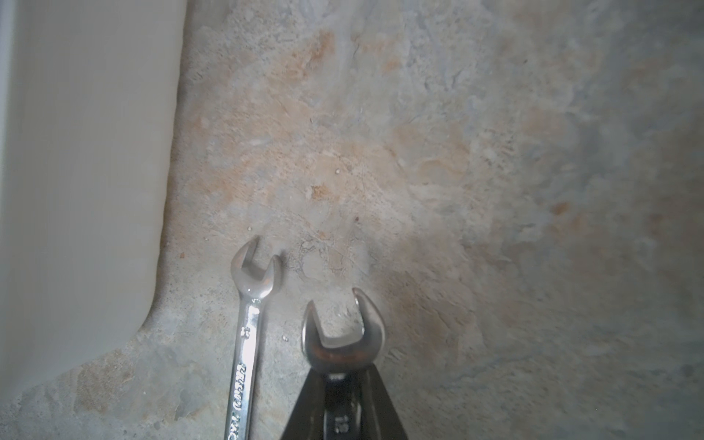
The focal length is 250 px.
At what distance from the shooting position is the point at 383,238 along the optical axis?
108 mm

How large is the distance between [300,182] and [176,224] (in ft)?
0.27

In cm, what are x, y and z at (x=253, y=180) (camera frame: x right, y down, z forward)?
(-4.7, -2.2, 12.8)

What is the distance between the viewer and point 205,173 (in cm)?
13.7

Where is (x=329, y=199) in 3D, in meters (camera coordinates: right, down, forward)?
(-0.007, -0.012, 0.115)

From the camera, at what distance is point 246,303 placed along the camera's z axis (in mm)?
122

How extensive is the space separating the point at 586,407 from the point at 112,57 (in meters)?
0.22

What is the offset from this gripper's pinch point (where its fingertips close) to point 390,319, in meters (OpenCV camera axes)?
(0.019, -0.014, 0.011)

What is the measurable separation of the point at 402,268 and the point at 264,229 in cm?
7.0

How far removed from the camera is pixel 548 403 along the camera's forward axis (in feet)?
0.29

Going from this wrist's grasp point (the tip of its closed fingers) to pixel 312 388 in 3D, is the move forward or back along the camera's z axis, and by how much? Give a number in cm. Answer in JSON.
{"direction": "back", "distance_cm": 2.6}

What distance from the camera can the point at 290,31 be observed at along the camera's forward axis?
0.403 ft

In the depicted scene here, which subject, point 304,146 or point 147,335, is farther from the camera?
point 147,335

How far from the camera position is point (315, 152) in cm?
11.8

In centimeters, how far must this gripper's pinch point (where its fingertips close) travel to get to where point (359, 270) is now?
3.6

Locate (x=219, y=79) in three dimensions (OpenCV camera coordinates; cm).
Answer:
(-6.9, -7.6, 13.5)

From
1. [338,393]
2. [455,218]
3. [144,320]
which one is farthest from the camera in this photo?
[144,320]

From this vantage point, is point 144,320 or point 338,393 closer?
point 338,393

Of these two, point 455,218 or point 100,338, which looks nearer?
point 455,218

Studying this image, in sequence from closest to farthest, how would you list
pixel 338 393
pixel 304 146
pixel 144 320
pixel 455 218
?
1. pixel 338 393
2. pixel 455 218
3. pixel 304 146
4. pixel 144 320

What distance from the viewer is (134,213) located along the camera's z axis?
12.3cm

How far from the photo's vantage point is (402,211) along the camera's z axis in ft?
0.35

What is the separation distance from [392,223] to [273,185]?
0.203 ft

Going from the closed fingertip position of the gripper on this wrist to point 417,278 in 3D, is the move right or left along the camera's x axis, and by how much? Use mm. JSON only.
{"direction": "right", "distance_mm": 30}

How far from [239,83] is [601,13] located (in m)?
0.15

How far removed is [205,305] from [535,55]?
18.4 centimetres

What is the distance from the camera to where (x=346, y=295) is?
112mm
